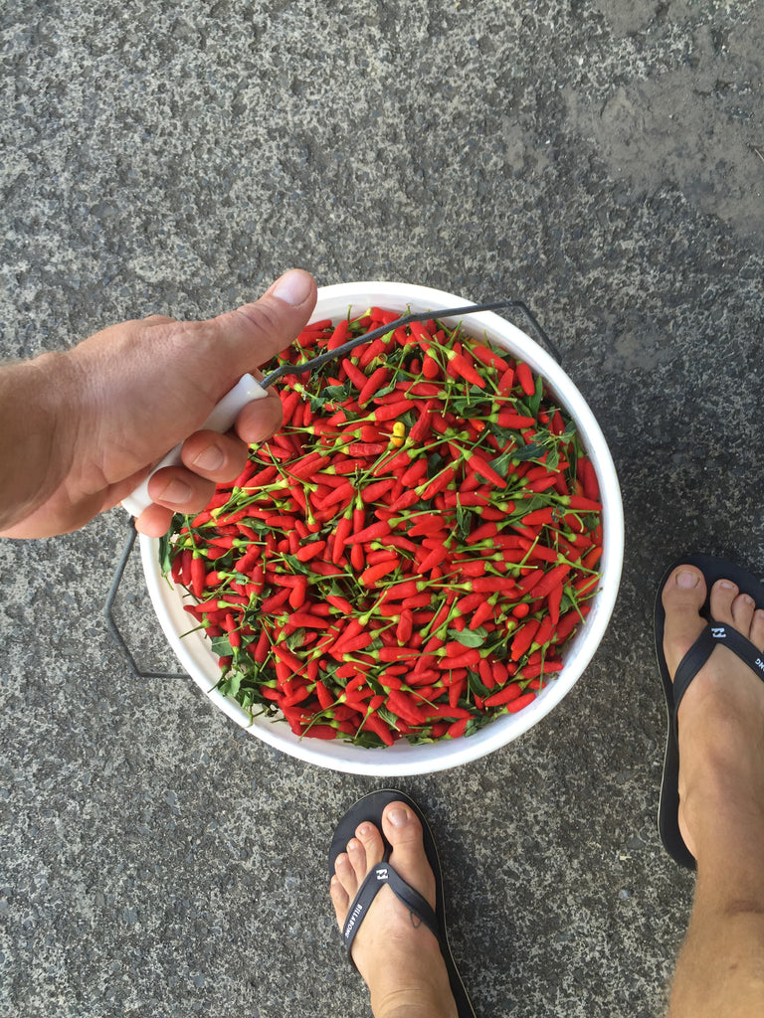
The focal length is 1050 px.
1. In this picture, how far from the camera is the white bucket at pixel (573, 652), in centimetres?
60.5cm, roughly.
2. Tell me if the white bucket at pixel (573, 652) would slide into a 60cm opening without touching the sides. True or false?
True
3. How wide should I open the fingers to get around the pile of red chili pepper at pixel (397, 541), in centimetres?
About 25.0cm, judging by the image.
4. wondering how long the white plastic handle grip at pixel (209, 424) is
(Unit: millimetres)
I'd say 95mm.
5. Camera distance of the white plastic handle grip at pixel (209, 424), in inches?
The depth is 21.7in.
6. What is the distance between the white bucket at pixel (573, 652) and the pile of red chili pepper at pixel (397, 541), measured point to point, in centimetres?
Best guess: 12.6cm.
